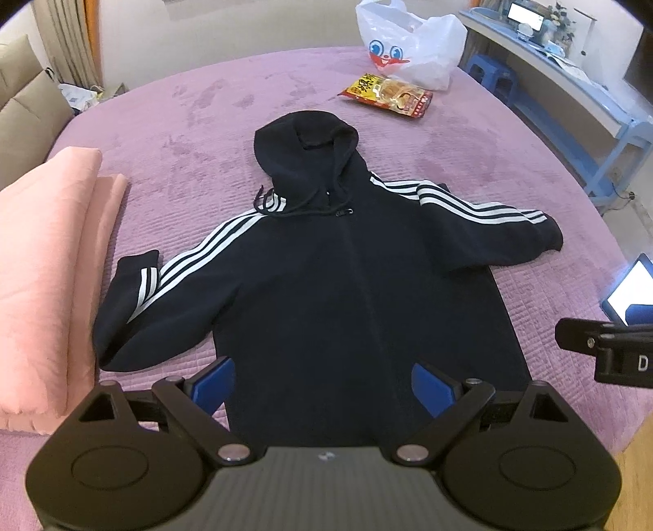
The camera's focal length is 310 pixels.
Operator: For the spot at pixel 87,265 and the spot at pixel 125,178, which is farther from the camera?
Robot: The spot at pixel 125,178.
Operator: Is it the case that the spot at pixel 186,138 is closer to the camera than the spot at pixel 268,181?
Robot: No.
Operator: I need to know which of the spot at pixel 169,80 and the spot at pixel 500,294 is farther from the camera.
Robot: The spot at pixel 169,80.
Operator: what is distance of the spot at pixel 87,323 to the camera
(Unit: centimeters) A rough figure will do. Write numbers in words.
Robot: Forty-two centimetres.
